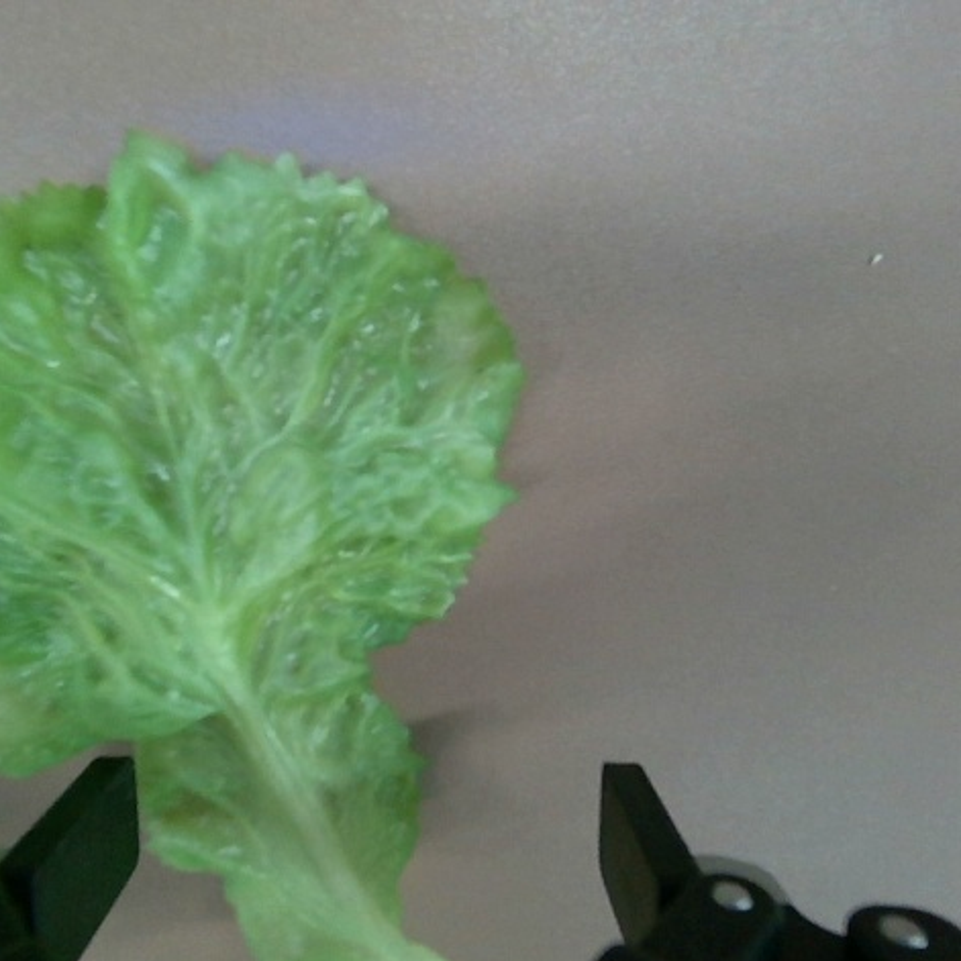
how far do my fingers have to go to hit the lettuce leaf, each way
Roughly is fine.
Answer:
Left by 28 millimetres, up by 77 millimetres, back by 25 millimetres
